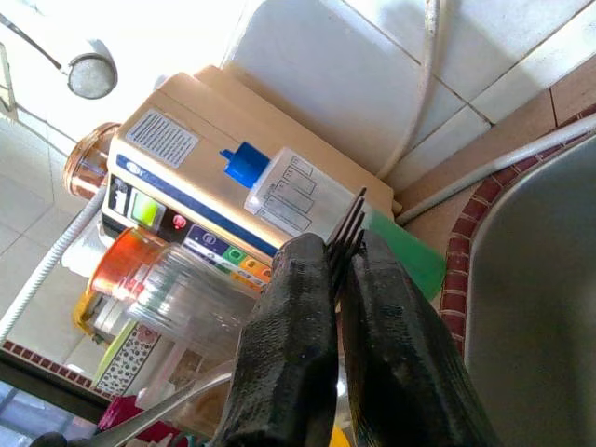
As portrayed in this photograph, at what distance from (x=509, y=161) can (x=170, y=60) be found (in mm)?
385

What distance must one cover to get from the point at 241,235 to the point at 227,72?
0.686 ft

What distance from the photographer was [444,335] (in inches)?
2.50

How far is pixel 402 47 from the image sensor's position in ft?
1.14

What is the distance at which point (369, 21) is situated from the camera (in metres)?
0.34

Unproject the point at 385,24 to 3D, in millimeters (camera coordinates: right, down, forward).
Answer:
(80, -176, 338)

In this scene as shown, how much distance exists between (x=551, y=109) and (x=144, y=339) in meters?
0.45

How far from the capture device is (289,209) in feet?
0.92

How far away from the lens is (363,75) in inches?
14.95

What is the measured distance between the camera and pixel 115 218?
398mm

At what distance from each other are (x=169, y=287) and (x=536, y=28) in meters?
0.39

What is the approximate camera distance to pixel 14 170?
0.78m

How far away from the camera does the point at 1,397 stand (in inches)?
28.97

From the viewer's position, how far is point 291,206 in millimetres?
278

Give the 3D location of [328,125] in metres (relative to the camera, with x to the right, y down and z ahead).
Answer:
(0.036, -0.109, 0.436)

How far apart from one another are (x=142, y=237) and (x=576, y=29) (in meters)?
0.42

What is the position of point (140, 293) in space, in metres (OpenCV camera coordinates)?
(-0.151, 0.072, 0.358)

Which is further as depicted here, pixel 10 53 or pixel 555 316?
pixel 10 53

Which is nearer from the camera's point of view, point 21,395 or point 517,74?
point 517,74

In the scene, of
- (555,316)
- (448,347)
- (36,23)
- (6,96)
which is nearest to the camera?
(448,347)

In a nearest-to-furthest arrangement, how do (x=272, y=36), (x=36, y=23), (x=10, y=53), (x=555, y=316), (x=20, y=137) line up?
1. (x=555, y=316)
2. (x=272, y=36)
3. (x=36, y=23)
4. (x=10, y=53)
5. (x=20, y=137)

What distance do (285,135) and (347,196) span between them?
0.12 metres

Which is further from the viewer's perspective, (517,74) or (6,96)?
(6,96)
